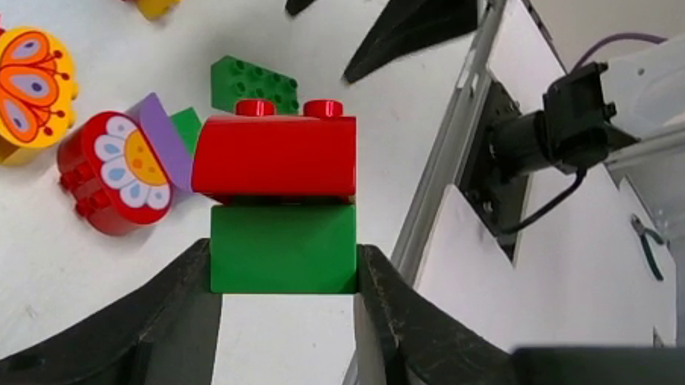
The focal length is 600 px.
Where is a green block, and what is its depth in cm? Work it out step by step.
Pixel: (270, 250)
Endpoints: (211, 249), (355, 249)
Size in pixels = 355 − 211 = 144 px
Physical size ≈ 3.1 cm
Distance = focal length × physical size ÷ size in pixels = 600 × 3.1 ÷ 144 = 12.9 cm
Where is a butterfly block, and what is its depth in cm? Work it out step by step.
Pixel: (112, 172)
Endpoints: (83, 125), (141, 227)
Size in pixels = √((141 − 83)² + (227 − 125)²) = 117 px
Physical size ≈ 5.9 cm
Distance = focal length × physical size ÷ size in pixels = 600 × 5.9 ÷ 117 = 30.3 cm
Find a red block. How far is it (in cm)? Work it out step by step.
Pixel: (253, 152)
Endpoints: (196, 151), (355, 151)
Size in pixels = 355 − 196 = 159 px
Physical size ≈ 3.1 cm
Distance = focal length × physical size ÷ size in pixels = 600 × 3.1 ÷ 159 = 11.7 cm
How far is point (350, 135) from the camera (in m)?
0.115
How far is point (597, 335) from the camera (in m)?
0.745
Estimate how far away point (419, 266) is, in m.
0.517
